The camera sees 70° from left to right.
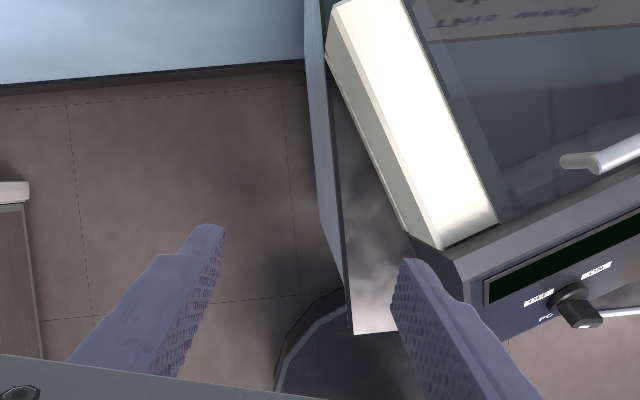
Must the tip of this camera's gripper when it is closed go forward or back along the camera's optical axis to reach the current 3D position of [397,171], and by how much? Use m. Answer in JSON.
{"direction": "forward", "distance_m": 0.083}

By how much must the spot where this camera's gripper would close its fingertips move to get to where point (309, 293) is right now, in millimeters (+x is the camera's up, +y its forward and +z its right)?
(-244, 1136, -27)

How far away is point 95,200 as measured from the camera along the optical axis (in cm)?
128.4

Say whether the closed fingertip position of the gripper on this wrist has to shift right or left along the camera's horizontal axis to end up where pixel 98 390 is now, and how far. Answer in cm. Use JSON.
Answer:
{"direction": "left", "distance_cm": 2.7}

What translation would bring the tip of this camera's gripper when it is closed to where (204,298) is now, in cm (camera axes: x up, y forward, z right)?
(-0.5, -3.1, -3.5)

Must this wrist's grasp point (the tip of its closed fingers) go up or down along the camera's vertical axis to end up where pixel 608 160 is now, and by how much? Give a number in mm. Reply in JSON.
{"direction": "up", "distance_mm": 46}

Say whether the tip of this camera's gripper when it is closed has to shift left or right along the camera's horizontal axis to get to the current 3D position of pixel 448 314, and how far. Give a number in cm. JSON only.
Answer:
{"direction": "right", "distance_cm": 4.3}

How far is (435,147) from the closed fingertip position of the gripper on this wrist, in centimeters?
11.1

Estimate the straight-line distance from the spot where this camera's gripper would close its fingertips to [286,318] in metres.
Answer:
1.184

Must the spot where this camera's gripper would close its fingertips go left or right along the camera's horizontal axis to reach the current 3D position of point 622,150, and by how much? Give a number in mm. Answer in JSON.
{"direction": "right", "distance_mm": 141}

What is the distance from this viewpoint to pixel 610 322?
135.7cm

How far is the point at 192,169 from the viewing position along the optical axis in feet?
4.229

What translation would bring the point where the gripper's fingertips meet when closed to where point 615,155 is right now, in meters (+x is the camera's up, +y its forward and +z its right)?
(0.048, 0.022, 0.138)

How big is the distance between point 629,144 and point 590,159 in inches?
0.69

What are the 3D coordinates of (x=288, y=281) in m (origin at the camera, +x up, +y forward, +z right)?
(-0.236, 1.315, -0.091)

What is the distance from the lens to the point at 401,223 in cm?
33.8

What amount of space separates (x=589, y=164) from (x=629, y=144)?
0.059 ft

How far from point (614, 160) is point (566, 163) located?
32 millimetres

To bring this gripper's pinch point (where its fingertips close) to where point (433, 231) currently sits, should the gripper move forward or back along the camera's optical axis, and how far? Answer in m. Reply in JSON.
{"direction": "forward", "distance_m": 0.070}
